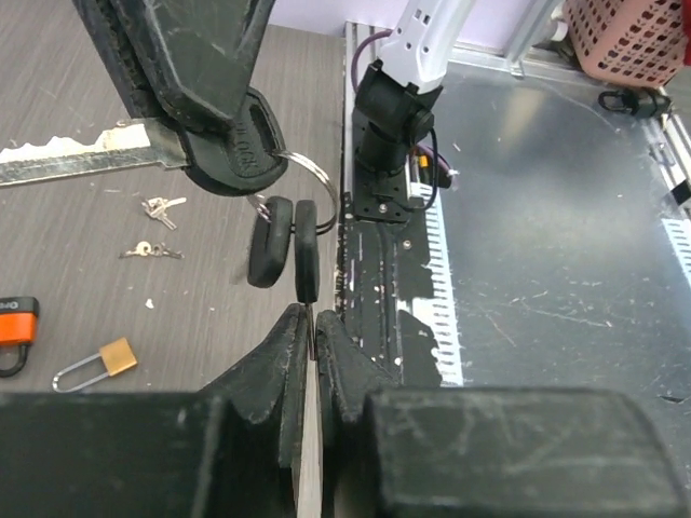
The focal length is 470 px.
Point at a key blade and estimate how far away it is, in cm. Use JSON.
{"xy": [138, 145], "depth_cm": 7.4}
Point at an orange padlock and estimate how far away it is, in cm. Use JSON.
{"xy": [8, 315], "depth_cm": 42.4}
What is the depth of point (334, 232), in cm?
56.1
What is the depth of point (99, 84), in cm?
62.1
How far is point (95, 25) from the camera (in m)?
0.078
